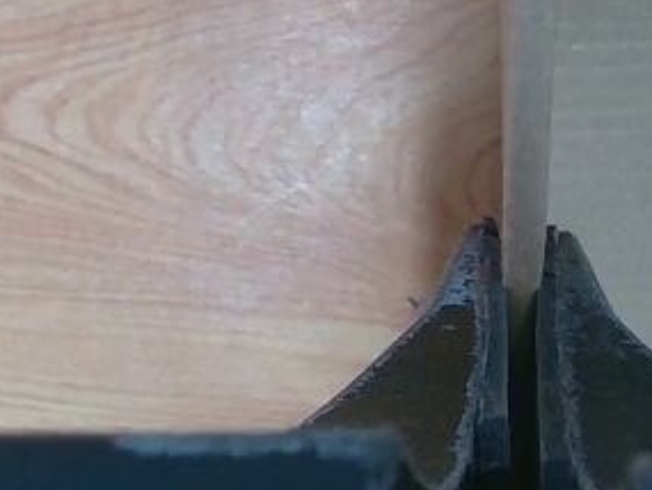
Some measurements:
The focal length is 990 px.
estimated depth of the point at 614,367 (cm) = 9.1
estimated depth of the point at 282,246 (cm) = 19.4
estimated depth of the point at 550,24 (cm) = 16.9
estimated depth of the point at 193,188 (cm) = 19.3
